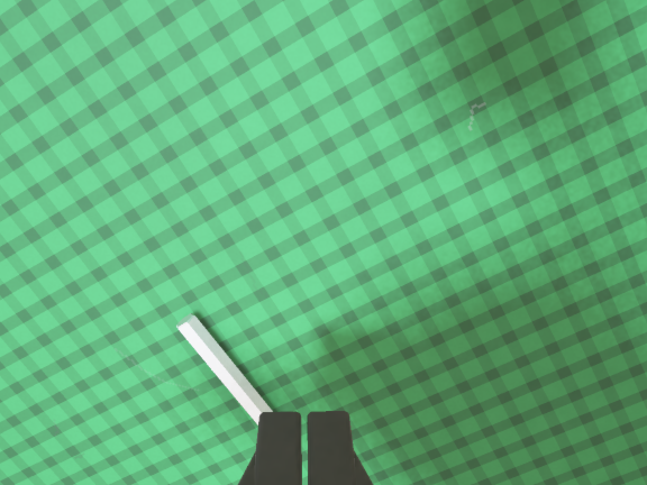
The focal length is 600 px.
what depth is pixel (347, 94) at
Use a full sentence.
The estimated depth of pixel (347, 94) from the camera is 13.1 cm.
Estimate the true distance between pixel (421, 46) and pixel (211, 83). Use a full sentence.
The 3D distance between pixel (421, 46) and pixel (211, 83) comes to 4.5 cm.
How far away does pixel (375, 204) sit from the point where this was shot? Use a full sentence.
The range from the camera to pixel (375, 204) is 14.0 cm.
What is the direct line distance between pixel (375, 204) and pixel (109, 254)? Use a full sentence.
The distance separating pixel (375, 204) and pixel (109, 254) is roughly 6.5 cm.
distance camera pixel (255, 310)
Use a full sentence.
The image puts pixel (255, 310) at a depth of 15.0 cm.
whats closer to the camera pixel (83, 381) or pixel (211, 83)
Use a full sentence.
Comparing pixel (83, 381) with pixel (211, 83), the nearer to the camera is pixel (211, 83).
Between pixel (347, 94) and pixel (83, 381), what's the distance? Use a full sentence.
As the crow flies, pixel (347, 94) to pixel (83, 381) is 10.1 cm.
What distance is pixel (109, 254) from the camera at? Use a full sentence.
The estimated depth of pixel (109, 254) from the camera is 14.5 cm.
